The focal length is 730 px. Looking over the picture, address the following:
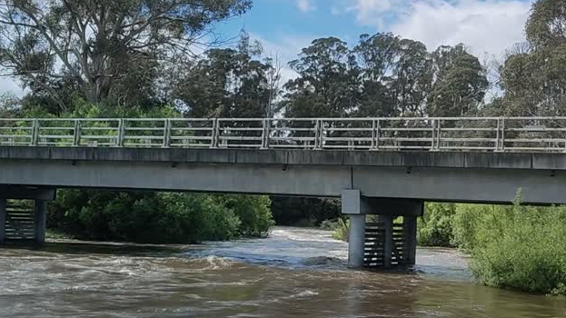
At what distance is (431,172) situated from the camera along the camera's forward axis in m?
23.9

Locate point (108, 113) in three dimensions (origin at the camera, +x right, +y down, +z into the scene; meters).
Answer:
(-10.38, -2.73, 43.54)

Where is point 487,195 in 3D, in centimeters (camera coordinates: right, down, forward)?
(644, 116, 2307)

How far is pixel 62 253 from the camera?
29.0m

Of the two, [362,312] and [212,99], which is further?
[212,99]

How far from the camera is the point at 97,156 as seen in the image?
28.5 m

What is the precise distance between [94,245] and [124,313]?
70.9 feet

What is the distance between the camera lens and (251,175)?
26639mm

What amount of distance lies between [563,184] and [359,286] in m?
7.01

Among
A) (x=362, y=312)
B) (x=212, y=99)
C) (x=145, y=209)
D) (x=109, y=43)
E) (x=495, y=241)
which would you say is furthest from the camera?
(x=212, y=99)

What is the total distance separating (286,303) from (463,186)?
30.1 feet

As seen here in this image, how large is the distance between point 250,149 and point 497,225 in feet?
29.6

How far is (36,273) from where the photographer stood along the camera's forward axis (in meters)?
21.2

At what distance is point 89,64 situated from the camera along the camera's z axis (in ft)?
172

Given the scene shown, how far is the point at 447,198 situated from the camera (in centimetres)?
2367

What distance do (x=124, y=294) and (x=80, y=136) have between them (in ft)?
48.5

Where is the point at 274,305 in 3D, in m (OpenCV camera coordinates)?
(-0.18, 3.27, 16.31)

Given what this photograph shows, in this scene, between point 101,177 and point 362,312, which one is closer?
point 362,312

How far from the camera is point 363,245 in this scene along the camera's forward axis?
25.4m

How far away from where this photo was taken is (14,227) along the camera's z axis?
34.9m

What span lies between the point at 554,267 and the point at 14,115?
5002 centimetres

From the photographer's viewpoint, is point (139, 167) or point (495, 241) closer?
point (495, 241)

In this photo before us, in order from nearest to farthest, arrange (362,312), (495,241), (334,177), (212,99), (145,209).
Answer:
(362,312), (495,241), (334,177), (145,209), (212,99)
